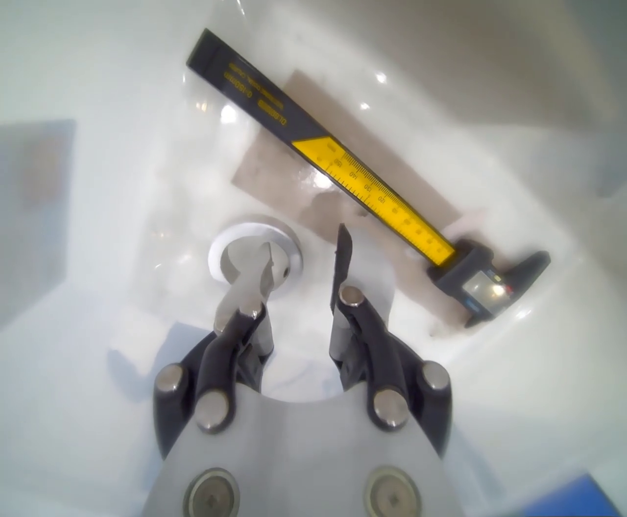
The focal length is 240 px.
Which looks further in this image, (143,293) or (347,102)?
(143,293)

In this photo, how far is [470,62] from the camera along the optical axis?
0.10m

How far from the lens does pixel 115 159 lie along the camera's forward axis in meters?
0.11

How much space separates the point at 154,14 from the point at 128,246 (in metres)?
0.11

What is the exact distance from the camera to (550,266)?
0.17 m

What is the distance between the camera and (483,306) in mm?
152

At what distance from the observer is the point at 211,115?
0.343ft

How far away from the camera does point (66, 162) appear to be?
10.7cm

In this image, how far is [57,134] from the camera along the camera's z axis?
0.10 meters

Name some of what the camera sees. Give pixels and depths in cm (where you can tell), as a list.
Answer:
- grey-brown sheet (264, 166): 11.7 cm
- white ring (218, 245)

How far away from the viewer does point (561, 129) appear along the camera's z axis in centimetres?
11.9

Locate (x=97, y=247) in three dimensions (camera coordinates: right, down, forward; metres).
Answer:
(-0.120, 0.000, 0.129)

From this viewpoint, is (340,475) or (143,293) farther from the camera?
(143,293)

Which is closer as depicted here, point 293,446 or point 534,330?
point 293,446

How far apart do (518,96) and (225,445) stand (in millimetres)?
184

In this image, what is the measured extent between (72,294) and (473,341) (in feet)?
0.98

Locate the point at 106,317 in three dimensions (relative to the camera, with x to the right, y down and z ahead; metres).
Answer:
(-0.136, 0.046, 0.152)

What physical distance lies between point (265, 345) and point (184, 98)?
110 millimetres
